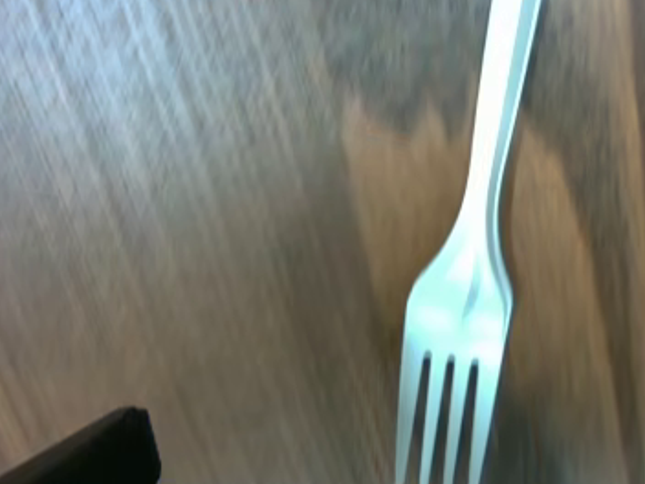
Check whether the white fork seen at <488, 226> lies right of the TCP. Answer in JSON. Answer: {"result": true}
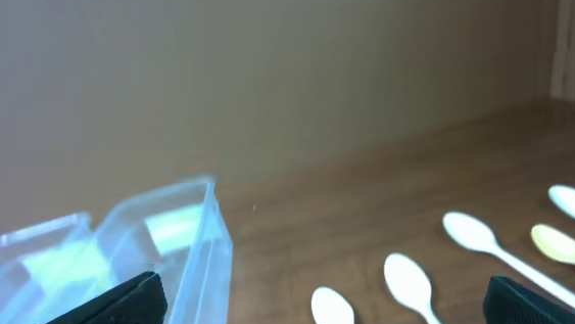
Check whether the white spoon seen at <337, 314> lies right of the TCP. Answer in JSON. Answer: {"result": true}
